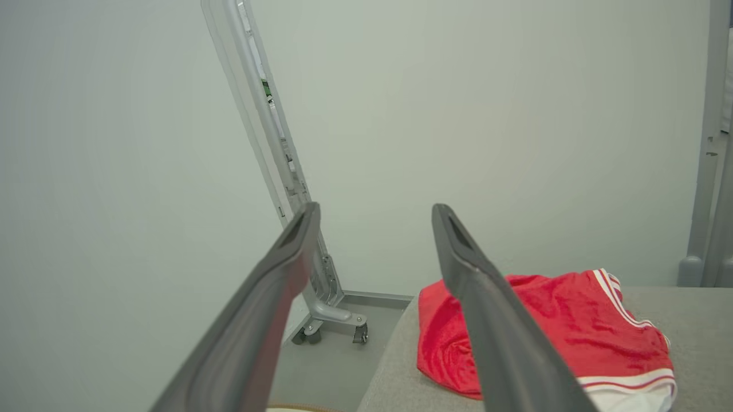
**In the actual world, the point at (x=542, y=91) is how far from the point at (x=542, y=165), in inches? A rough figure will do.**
6 in

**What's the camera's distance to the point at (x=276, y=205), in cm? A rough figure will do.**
88 cm

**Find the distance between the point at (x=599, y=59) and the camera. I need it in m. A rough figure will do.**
0.52 m

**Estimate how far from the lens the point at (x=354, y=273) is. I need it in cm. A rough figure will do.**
101 cm

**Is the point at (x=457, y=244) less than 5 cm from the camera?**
no

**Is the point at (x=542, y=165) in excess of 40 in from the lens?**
no

